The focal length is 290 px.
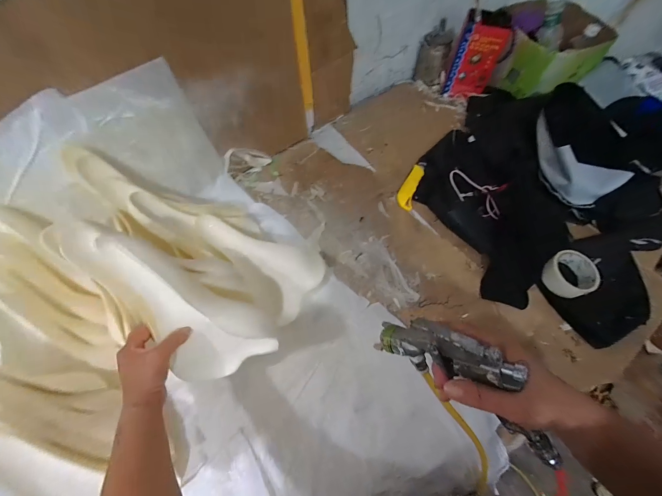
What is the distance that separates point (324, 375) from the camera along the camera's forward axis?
0.55m

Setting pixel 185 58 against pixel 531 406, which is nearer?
pixel 531 406

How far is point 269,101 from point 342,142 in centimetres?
22.4

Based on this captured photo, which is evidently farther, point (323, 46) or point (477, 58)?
point (477, 58)

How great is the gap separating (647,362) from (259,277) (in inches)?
54.79

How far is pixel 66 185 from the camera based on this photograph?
0.52 m

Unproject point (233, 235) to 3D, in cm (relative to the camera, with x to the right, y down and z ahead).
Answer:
(-19.8, -2.6, 58.9)

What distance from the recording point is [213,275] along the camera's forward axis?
45.3 centimetres

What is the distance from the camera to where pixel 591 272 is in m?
0.58

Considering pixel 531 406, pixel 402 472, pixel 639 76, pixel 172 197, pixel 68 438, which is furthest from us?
pixel 639 76

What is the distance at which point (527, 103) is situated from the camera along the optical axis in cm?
75.1

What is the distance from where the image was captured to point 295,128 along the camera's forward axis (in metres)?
0.74

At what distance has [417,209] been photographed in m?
0.70

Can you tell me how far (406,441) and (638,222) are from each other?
0.81 meters

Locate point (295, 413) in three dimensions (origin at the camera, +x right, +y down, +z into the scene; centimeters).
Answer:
(-6.4, 30.2, 52.4)

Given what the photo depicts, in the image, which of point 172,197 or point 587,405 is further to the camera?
point 172,197

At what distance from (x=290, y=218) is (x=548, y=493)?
52.18 inches

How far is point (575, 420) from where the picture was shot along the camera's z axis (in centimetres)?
23.4

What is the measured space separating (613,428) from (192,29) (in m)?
0.77

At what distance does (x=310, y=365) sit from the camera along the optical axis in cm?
56.2

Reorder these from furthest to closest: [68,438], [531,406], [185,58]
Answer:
[185,58]
[68,438]
[531,406]

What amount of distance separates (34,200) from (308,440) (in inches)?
24.91

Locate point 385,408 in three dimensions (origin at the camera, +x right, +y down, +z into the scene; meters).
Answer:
(0.099, 0.290, 0.520)
